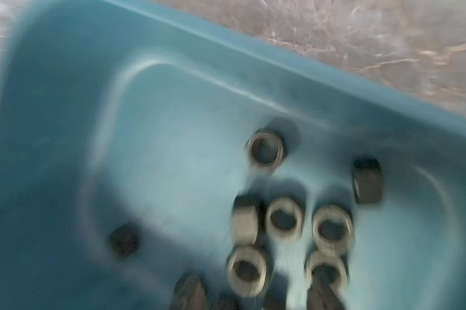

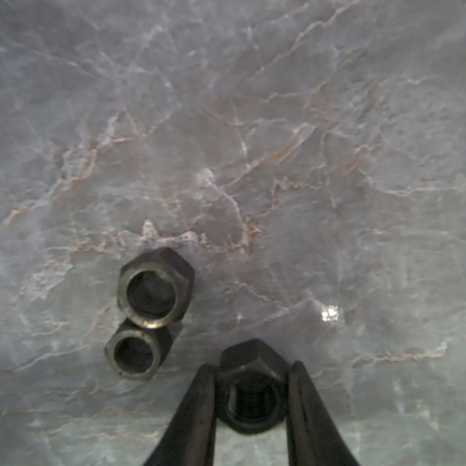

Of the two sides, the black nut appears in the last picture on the left.
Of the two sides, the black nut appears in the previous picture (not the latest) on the right.
